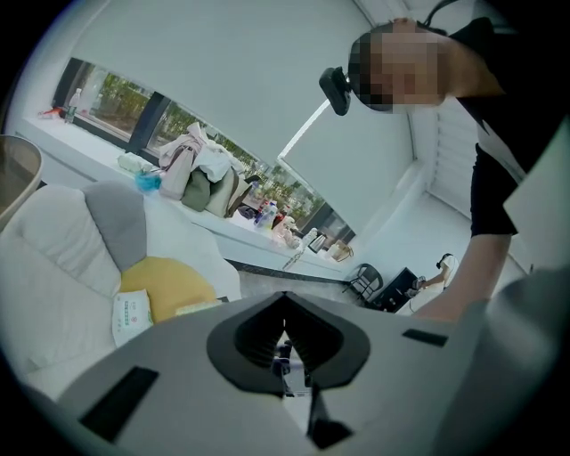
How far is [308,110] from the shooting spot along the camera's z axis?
2.412ft

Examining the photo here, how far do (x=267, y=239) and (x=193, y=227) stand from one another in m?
0.50

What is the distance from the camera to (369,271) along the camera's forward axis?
2.50m

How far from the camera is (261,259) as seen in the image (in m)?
1.07

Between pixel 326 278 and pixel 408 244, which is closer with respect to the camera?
pixel 326 278

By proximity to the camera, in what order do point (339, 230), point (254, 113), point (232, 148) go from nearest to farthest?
point (254, 113) < point (232, 148) < point (339, 230)

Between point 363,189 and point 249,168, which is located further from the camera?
point 363,189

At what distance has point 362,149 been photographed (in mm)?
1107

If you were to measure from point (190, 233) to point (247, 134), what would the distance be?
64.0 cm

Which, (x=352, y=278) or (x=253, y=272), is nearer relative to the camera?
(x=253, y=272)

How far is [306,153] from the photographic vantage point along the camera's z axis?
923 mm

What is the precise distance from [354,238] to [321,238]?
95.1 centimetres

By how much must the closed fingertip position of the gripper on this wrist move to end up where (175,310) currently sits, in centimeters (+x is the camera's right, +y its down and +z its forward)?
(-37.6, 22.2, 22.3)

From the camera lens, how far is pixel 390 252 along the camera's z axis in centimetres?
243.9

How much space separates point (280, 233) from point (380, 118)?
5.124 feet

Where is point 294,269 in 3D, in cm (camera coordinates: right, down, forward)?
(9.7, 44.0, 139.6)

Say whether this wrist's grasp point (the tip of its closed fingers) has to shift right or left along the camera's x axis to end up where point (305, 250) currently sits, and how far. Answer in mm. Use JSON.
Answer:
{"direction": "right", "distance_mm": 207}

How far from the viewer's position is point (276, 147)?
0.81 meters

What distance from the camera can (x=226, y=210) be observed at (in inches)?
27.31

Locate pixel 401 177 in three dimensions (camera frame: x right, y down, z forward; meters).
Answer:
(1.932, -0.845, 1.756)

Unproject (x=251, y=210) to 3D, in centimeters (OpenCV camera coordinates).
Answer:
(-26.3, -13.8, 102.9)

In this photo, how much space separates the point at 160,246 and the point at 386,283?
11.226 feet

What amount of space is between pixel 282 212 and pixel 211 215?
0.59 m

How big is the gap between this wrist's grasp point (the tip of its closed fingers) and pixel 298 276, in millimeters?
1528

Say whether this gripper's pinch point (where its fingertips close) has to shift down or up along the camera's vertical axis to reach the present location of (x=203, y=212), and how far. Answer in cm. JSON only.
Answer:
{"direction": "up", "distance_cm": 13.8}

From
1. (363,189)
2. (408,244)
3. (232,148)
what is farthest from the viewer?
(408,244)

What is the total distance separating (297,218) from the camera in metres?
1.63
